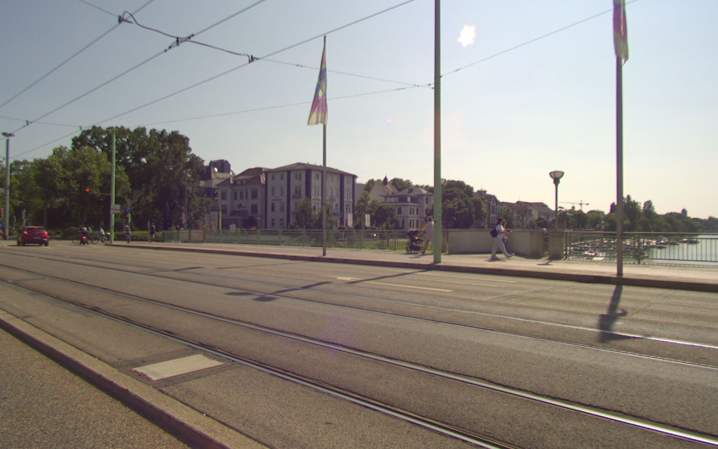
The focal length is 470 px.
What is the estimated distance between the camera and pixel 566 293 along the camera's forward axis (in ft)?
36.0

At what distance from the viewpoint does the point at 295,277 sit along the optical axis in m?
13.8

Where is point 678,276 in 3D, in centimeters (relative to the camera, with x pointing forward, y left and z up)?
(1356, -888, -140)

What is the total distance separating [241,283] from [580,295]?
307 inches

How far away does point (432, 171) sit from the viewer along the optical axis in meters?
17.5

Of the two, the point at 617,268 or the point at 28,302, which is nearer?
the point at 28,302

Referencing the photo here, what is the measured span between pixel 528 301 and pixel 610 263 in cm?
965

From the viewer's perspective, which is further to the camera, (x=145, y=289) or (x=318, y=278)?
(x=318, y=278)

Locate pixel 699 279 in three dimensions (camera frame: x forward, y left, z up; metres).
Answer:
(12.82, -8.92, -1.40)

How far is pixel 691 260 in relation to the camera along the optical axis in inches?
649

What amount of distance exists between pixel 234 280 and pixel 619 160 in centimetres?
1125

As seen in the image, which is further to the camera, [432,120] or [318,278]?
[432,120]

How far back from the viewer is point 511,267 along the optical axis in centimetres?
1628

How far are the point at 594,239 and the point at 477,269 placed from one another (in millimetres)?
5944

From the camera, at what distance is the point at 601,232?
1821 cm

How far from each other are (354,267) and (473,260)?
190 inches

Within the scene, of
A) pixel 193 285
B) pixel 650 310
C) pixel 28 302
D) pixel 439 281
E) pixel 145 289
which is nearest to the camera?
pixel 28 302

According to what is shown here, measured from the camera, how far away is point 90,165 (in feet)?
225

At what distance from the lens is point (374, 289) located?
33.7 ft

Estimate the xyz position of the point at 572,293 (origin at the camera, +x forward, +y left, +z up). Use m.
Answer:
(11.27, -4.97, -1.55)

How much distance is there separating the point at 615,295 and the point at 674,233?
7.82m

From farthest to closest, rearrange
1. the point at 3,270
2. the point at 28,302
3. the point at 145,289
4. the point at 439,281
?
the point at 3,270, the point at 439,281, the point at 145,289, the point at 28,302

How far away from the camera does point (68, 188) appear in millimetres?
63582
